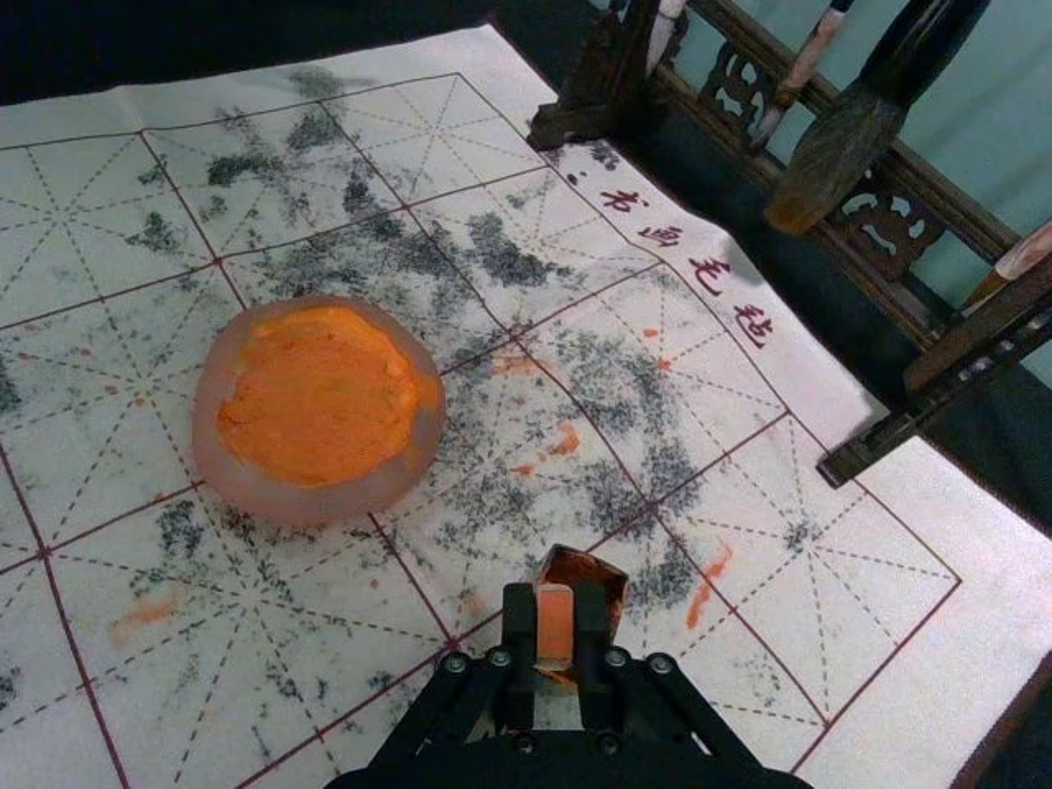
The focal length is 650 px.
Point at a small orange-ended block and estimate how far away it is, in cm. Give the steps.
Position in the image: (553, 595)
Edge pixels: (554, 584), (554, 669)
Span in the image = 669 - 584 = 85 px
Actual span ≈ 1.9 cm
Depth = focal length * actual span / span in the image = 650 * 1.9 / 85 = 14.5 cm
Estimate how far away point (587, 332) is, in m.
0.31
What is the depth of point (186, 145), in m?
0.33
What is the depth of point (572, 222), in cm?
35.9
